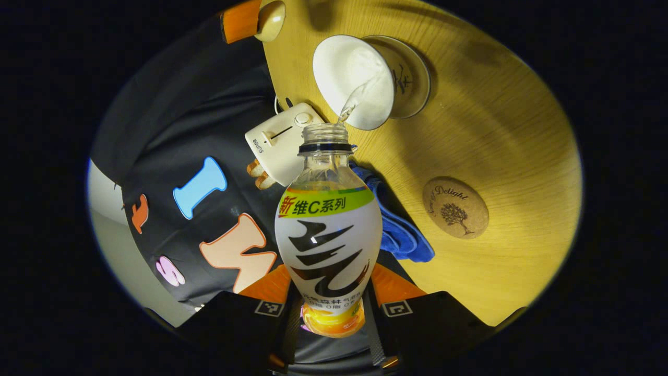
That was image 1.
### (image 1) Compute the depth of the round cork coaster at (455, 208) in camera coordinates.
approx. 18.2 cm

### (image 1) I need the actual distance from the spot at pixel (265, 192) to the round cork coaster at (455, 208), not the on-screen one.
approx. 64.5 cm

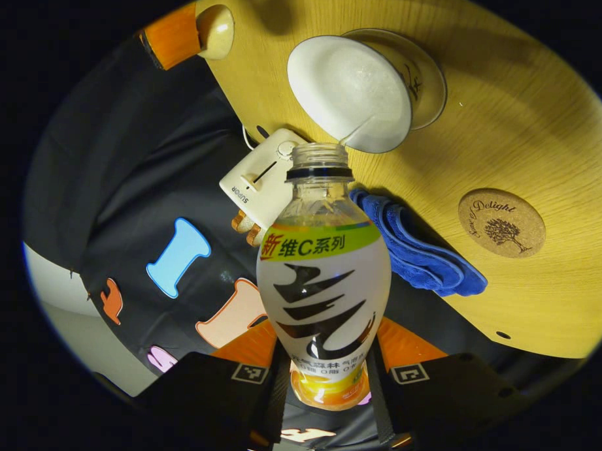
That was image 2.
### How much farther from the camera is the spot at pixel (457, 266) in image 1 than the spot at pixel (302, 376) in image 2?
13.6 cm

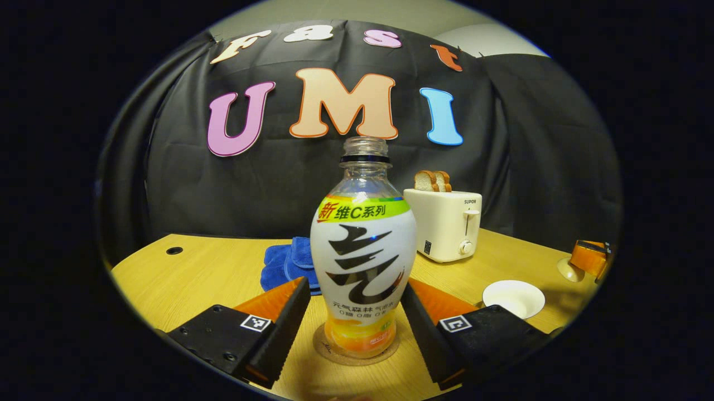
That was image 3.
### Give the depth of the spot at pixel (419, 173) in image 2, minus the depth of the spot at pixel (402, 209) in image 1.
-11.8 cm

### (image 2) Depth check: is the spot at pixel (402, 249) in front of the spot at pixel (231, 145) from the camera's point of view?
yes

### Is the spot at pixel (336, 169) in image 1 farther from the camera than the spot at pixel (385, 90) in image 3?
no

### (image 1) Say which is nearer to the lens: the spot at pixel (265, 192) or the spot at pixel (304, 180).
the spot at pixel (304, 180)

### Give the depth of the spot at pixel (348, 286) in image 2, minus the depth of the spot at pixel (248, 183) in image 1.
-54.4 cm

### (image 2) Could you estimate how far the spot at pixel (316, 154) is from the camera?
approx. 10.0 cm

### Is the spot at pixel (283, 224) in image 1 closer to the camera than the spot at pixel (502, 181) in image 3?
yes

